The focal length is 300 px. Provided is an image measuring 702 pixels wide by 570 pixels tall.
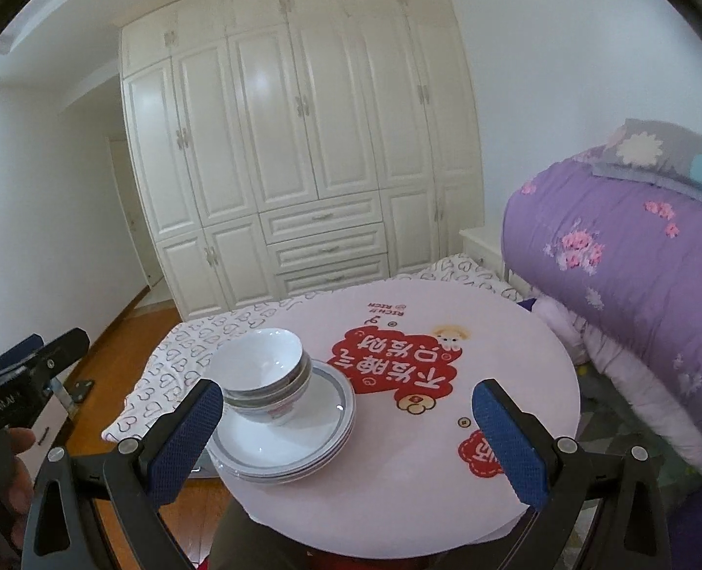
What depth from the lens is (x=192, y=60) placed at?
131.8 centimetres

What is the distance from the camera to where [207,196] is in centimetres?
171.2

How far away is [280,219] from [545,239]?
1.578 metres

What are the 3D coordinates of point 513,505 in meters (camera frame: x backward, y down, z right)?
(-0.210, 0.221, 0.168)

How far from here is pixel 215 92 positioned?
145.4cm

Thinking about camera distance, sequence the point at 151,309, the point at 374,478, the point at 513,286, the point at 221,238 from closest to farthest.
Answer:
the point at 374,478
the point at 513,286
the point at 221,238
the point at 151,309

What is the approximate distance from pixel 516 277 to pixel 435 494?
3.963ft

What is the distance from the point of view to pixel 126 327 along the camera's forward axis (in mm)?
2201

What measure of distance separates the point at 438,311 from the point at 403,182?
149.4 centimetres

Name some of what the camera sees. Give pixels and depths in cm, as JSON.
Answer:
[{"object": "table", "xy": [450, 486], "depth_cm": 25.0}]

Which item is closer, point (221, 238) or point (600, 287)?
point (600, 287)

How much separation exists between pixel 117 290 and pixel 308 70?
2.713 meters

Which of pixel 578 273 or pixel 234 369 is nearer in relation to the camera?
pixel 234 369

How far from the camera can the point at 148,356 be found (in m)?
1.764

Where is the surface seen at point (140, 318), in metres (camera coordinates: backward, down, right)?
(-2.332, 0.300, -1.982)

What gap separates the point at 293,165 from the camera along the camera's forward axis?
1.729 meters

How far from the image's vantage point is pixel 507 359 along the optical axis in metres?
0.408

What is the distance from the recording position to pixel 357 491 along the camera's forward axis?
26.4 cm
